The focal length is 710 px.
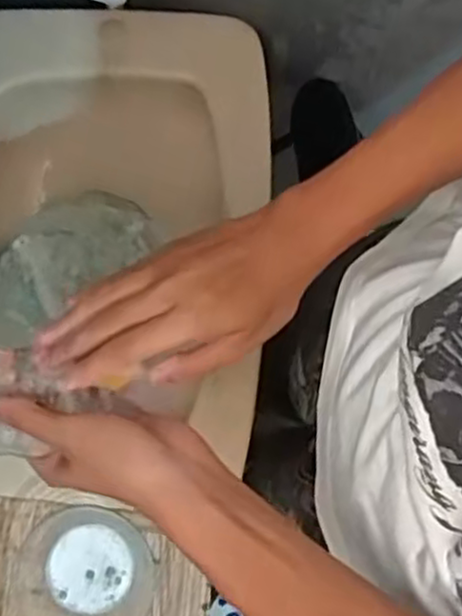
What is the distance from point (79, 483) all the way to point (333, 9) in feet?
1.74

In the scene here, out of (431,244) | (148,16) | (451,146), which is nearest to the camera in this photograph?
(451,146)

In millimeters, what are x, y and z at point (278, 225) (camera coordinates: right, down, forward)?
(31, -56, 471)

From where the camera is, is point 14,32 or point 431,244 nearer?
point 431,244

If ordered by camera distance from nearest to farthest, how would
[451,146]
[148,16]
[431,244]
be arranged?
[451,146] → [431,244] → [148,16]

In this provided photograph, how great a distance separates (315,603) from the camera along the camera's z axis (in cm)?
41.4

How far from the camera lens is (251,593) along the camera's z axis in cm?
41.5

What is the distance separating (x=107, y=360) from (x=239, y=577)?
15.0cm

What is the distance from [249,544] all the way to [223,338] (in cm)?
12.4

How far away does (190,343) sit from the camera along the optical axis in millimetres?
464

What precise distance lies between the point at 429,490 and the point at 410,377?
62 millimetres

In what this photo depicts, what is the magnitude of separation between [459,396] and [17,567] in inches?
18.91

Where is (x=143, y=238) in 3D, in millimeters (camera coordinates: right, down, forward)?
(-70, -56, 553)

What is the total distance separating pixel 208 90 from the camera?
0.76 meters

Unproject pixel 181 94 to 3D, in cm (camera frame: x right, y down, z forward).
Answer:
(-5.5, -23.5, 75.9)

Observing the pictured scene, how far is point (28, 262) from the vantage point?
0.53 m

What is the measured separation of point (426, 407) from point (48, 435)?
0.23m

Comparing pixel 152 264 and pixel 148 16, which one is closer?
pixel 152 264

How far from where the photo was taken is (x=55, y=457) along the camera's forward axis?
46.3cm

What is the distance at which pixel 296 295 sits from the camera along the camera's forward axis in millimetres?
472

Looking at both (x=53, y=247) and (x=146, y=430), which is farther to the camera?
(x=53, y=247)

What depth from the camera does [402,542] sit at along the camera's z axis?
460mm

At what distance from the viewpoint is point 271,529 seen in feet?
1.44
